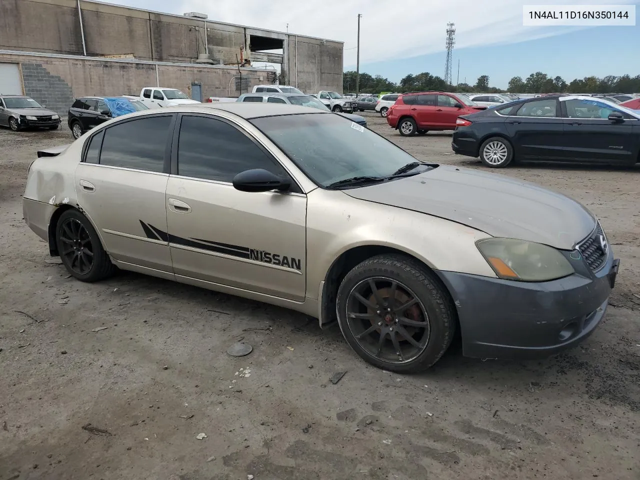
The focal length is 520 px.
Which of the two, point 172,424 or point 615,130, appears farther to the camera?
point 615,130

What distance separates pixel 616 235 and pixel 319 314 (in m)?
4.18

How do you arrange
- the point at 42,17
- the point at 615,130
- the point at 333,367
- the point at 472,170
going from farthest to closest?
the point at 42,17 → the point at 615,130 → the point at 472,170 → the point at 333,367

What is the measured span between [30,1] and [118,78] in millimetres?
11338

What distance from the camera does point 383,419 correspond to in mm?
2705

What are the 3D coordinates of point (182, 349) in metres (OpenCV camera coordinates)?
(-0.93, 0.74, 3.50)

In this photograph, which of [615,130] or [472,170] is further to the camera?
[615,130]

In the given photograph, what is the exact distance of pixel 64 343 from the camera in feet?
11.8

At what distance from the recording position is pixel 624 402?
9.18 feet

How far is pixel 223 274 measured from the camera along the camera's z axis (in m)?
3.73

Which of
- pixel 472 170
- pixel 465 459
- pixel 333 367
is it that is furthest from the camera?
pixel 472 170

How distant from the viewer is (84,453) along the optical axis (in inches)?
98.3

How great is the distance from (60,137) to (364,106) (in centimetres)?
2493

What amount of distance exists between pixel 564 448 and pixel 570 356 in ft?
3.19

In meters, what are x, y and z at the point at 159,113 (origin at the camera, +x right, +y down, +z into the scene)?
(-1.29, -1.01, 4.16)

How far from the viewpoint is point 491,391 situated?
9.71 feet

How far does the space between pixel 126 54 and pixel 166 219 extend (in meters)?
43.5

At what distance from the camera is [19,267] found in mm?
5203

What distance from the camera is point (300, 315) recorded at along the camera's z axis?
13.1 feet

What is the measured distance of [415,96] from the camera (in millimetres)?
19656

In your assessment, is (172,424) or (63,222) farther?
(63,222)

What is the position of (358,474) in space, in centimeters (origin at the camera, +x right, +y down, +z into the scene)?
(17, 105, 232)

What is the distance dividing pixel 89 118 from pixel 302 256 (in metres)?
18.0
